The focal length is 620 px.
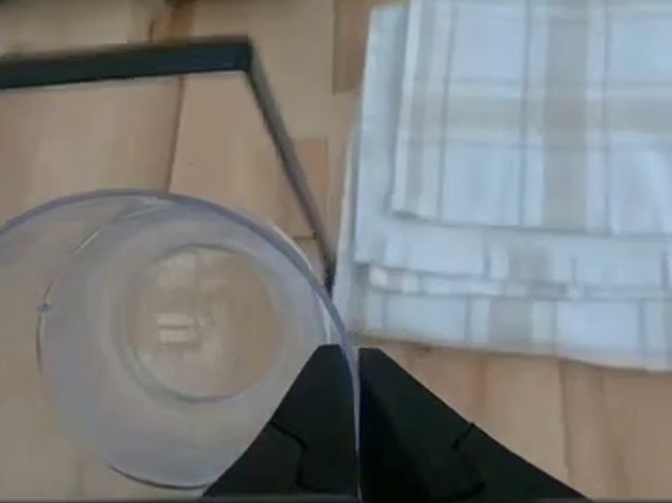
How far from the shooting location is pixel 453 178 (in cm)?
30.9

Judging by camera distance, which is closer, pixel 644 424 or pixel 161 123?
pixel 644 424

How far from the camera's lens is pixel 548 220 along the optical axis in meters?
0.296

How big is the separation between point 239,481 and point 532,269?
0.828 ft

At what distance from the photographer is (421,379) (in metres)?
0.295

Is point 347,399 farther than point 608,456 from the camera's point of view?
No

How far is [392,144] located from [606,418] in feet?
0.546

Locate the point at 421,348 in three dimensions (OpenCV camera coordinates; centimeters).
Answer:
(4.1, 4.8, 30.0)

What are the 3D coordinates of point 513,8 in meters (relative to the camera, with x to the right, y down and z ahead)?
(0.095, -0.131, 0.337)

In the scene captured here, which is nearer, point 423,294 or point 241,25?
point 423,294

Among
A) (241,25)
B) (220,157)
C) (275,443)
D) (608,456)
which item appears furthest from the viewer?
(241,25)

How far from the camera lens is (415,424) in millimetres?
75

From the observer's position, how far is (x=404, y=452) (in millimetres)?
71

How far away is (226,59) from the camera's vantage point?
15.6 cm

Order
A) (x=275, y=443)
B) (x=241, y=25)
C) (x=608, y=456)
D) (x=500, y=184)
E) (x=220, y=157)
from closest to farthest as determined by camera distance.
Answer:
(x=275, y=443) → (x=608, y=456) → (x=500, y=184) → (x=220, y=157) → (x=241, y=25)

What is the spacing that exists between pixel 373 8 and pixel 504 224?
0.565 ft

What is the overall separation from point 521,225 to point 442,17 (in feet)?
0.414

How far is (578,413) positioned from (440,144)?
5.70 inches

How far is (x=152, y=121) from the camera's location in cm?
37.6

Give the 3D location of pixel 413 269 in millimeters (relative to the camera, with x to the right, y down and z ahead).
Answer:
(37, 9, 296)

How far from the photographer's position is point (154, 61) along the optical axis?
156mm

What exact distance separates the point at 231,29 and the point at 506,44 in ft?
0.568

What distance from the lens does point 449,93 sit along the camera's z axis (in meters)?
0.326
